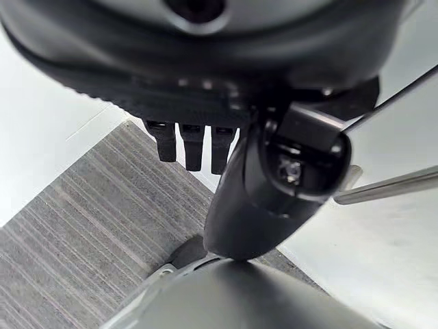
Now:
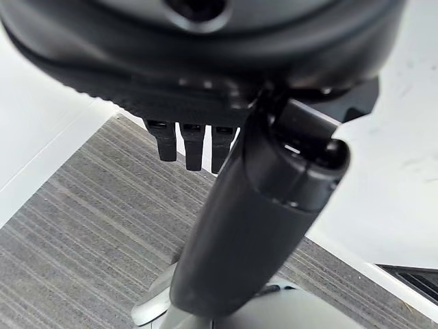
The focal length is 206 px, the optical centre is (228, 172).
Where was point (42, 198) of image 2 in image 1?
[43, 202]
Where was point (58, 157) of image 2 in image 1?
[63, 163]
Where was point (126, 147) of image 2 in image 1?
[132, 158]
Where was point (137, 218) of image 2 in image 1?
[135, 234]
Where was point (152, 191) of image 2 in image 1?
[154, 207]
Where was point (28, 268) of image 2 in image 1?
[24, 272]
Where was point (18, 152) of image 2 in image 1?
[21, 161]
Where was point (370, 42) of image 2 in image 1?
on the gripper
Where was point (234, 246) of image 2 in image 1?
on the gripper
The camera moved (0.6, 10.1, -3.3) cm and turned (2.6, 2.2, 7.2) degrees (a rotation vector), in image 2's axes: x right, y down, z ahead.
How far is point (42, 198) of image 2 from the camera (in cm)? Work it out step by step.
Same point in image 1: (43, 202)
Lens distortion: small
Without the rotation = (43, 202) rotated by (-2.6, -2.2, -7.2) degrees = (32, 238)
Disparity in y = 238 - 198 = 40 px
Pixels from centre = 238 - 172 = 66 px
Depth = (focal length * move down - pixels from centre * move ahead) / disparity = (206 * 10.1 - 66 * (-3.3)) / 40 = (2080.6 - (-217.8)) / 40 = 2298.4 / 40 = 57.5 cm
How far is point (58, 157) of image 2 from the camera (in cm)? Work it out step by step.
Same point in image 1: (63, 163)
Lens distortion: small
Without the rotation = (63, 163) rotated by (-2.6, -2.2, -7.2) degrees = (50, 194)
Disparity in y = 194 - 157 = 37 px
Pixels from centre = 194 - 172 = 22 px
Depth = (focal length * move down - pixels from centre * move ahead) / disparity = (206 * 10.1 - 22 * (-3.3)) / 37 = (2080.6 - (-72.6)) / 37 = 2153.2 / 37 = 58.2 cm
